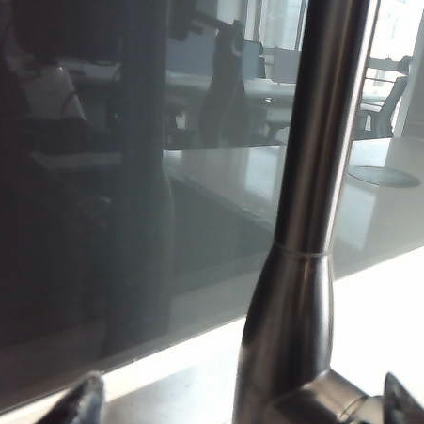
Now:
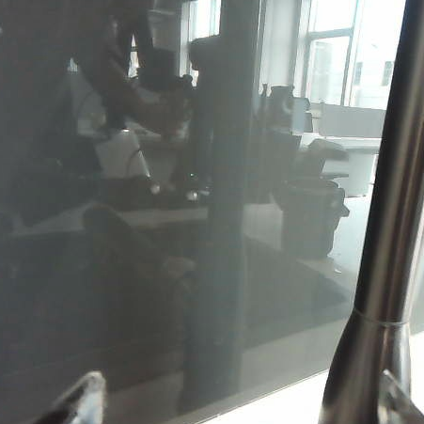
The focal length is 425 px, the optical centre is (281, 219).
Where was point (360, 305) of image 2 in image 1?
[280, 237]
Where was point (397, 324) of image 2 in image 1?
[317, 256]
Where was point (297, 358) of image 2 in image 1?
[231, 301]
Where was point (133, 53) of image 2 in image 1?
out of view
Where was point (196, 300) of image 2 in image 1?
[112, 237]
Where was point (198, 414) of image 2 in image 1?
[123, 356]
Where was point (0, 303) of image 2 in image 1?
out of view
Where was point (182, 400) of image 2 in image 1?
[103, 341]
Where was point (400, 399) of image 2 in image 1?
on the gripper
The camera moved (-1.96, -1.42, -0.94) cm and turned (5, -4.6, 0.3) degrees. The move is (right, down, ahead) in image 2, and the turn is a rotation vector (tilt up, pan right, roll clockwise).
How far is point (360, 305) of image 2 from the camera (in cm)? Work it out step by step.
Same point in image 1: (280, 237)
Lens distortion: small
With the camera's turn undone = (280, 237) rotated by (-5, 4.6, -0.3) degrees = (315, 274)
Disparity in x = 315 − 360 = -45 px
Pixels from centre = 315 − 281 = 34 px
Depth = (focal length × move right − pixels from centre × move ahead) ÷ disparity = (425 × (-1.96) − 34 × (-0.94)) ÷ (-45) = (-833 − (-31.96)) ÷ (-45) = -801.04 ÷ (-45) = 17.8 cm
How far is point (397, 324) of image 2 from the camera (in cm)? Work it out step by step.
Same point in image 1: (317, 256)
Lens distortion: small
With the camera's turn undone = (317, 256) rotated by (-5, 4.6, -0.3) degrees = (353, 294)
Disparity in x = 353 − 397 = -44 px
Pixels from centre = 353 − 281 = 72 px
Depth = (focal length × move right − pixels from centre × move ahead) ÷ disparity = (425 × (-1.96) − 72 × (-0.94)) ÷ (-44) = (-833 − (-67.68)) ÷ (-44) = -765.32 ÷ (-44) = 17.4 cm
